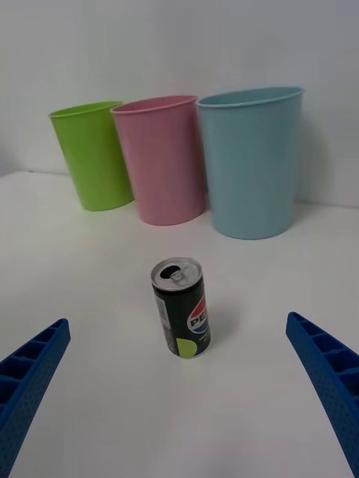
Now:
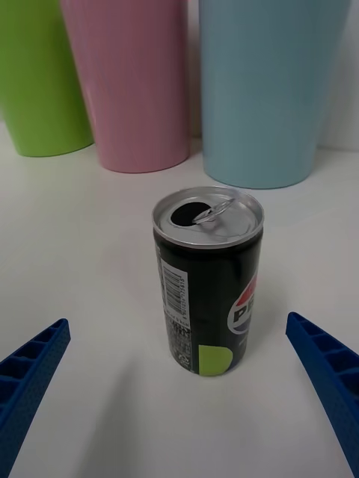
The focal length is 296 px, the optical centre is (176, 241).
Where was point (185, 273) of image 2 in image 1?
[164, 301]
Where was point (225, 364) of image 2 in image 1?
[193, 350]
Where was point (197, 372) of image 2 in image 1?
[178, 354]
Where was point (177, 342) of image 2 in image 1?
[167, 337]
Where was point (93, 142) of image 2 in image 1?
[134, 199]
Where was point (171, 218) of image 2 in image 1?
[160, 275]
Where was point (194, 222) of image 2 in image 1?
[170, 276]
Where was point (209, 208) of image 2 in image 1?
[179, 269]
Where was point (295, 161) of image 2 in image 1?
[272, 220]
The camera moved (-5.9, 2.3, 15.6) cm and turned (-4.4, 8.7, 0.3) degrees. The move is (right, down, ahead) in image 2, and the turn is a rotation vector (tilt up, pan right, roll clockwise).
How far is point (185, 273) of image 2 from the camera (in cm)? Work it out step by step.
In image 1: (164, 301)
Lens distortion: small
Without the rotation = (164, 301) rotated by (4.4, -8.7, -0.3) degrees = (119, 279)
Parallax in x = 119 - 185 = -66 px
Pixels from centre = 119 - 176 = -57 px
Depth = (focal length * move right - pixels from centre * move ahead) / parallax = (296 * (-5.9) - (-57) * 15.6) / (-66) = (-1746.4 - (-889.2)) / (-66) = -857.2 / (-66) = 13.0 cm
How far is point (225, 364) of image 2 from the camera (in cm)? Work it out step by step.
In image 1: (193, 350)
Lens distortion: small
Without the rotation = (193, 350) rotated by (4.4, -8.7, -0.3) degrees = (149, 325)
Parallax in x = 149 - 225 = -76 px
Pixels from centre = 149 - 176 = -27 px
Depth = (focal length * move right - pixels from centre * move ahead) / parallax = (296 * (-5.9) - (-27) * 15.6) / (-76) = (-1746.4 - (-421.2)) / (-76) = -1325.2 / (-76) = 17.4 cm
